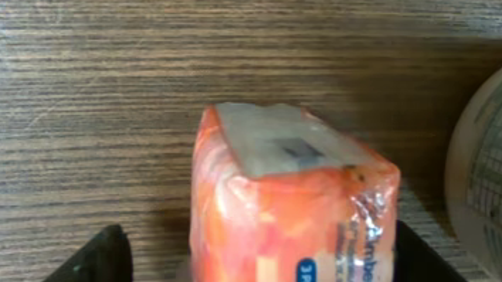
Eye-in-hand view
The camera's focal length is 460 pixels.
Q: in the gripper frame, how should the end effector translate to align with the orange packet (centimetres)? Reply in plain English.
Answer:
Translate 0.6 cm to the right and 3.2 cm up.
